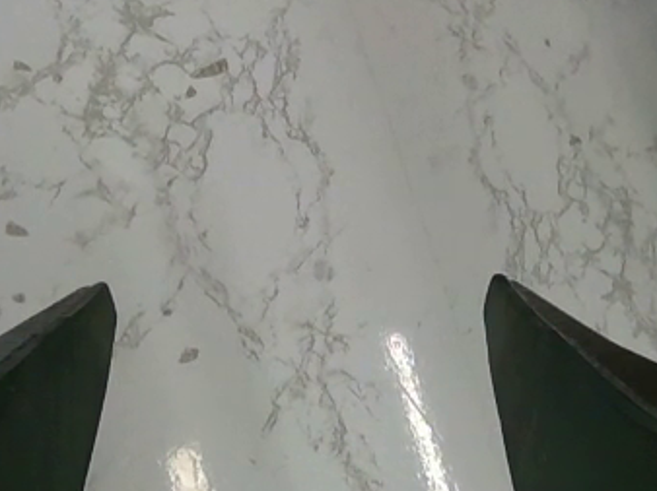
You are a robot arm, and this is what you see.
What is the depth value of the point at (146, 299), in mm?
382 mm.

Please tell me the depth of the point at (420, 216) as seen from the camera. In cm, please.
48 cm.

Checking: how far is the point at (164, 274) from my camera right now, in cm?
39 cm.

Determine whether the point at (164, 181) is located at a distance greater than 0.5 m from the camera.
Nope.

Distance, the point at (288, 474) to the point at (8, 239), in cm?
18 cm.

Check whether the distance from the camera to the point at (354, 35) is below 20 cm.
Nope.

